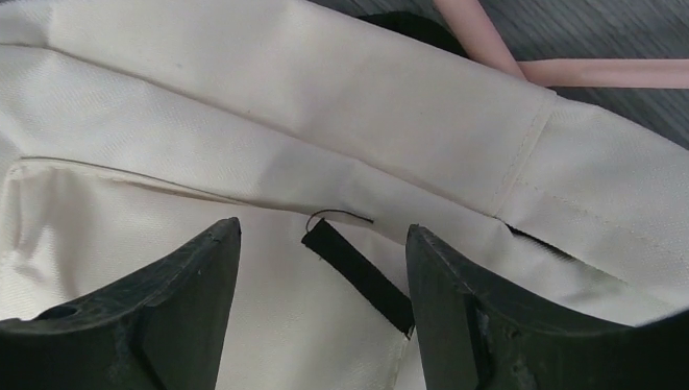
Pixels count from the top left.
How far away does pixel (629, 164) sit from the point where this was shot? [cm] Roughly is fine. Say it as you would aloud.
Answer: Sixteen centimetres
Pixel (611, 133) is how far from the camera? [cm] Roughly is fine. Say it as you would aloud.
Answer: Sixteen centimetres
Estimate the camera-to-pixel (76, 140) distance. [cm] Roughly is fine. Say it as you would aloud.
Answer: Fifteen centimetres
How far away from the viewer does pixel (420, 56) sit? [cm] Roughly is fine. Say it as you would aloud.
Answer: Sixteen centimetres
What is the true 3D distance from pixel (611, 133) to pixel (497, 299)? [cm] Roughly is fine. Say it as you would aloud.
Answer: Eleven centimetres
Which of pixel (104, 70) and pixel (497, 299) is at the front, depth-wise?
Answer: Pixel (497, 299)
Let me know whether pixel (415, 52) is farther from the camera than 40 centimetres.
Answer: No
